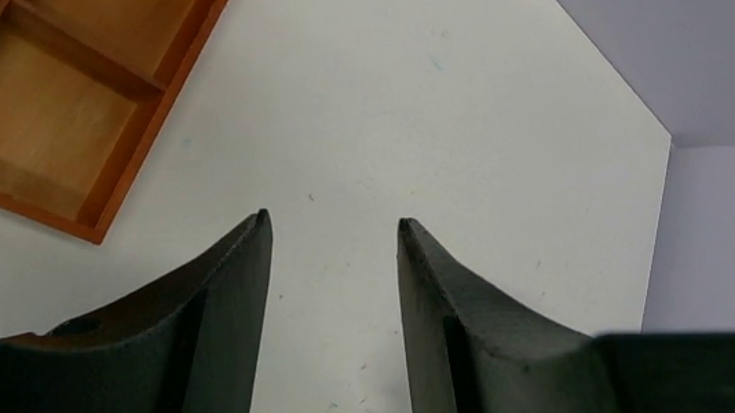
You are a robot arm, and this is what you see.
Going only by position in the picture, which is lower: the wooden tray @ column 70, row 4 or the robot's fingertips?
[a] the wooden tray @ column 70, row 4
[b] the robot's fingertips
[b] the robot's fingertips
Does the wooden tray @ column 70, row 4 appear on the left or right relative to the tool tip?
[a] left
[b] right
[a] left
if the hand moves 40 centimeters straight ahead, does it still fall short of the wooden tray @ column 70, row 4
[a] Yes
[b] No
[b] No
